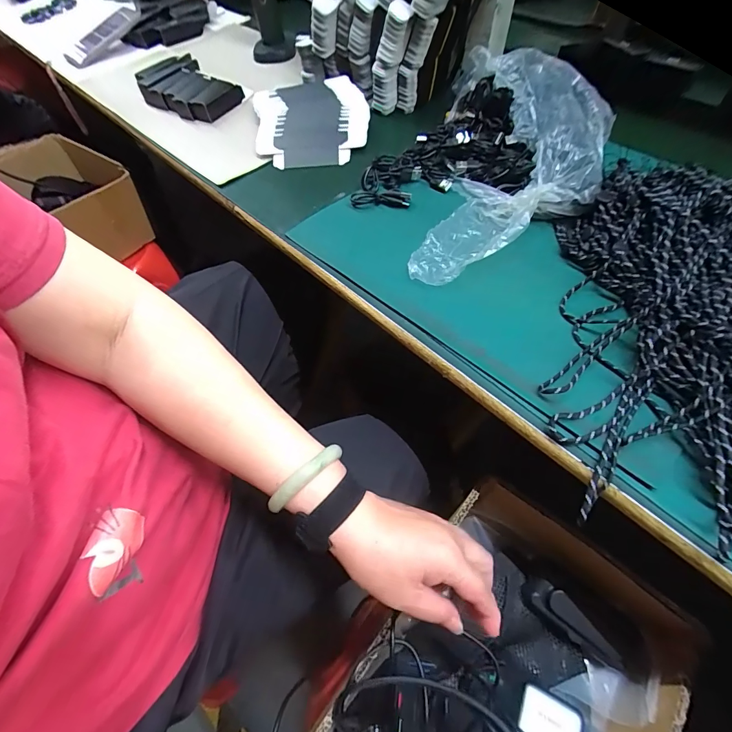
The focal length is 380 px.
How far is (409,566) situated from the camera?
0.275 m

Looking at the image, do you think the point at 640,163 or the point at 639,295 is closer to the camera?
the point at 639,295

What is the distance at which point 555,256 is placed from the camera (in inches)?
15.21

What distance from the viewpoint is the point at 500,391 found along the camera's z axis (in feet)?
1.023

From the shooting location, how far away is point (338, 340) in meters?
0.683

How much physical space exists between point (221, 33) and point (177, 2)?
0.280m

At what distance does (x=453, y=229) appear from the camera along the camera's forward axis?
0.417m

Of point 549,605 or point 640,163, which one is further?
point 640,163

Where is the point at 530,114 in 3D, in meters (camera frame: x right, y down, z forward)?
(0.163, -0.248, 0.377)

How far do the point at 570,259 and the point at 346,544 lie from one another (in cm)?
33.4

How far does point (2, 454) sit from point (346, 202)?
15.54 inches

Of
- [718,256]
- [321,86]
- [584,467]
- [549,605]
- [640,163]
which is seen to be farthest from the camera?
[321,86]

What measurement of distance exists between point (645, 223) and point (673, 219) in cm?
2.7

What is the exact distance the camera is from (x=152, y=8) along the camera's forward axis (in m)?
0.889

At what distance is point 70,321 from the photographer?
0.255 m

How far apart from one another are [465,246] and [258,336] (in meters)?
0.327

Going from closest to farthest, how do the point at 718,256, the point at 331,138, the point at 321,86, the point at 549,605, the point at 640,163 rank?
the point at 718,256, the point at 549,605, the point at 640,163, the point at 331,138, the point at 321,86

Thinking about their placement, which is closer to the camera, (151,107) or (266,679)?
(151,107)

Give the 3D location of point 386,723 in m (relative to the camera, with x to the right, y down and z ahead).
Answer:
(0.018, 0.318, 0.340)

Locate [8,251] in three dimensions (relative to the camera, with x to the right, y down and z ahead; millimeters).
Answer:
(-198, -63, 212)

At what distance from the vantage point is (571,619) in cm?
37.6

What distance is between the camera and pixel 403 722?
34.0 cm

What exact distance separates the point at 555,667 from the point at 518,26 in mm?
1036
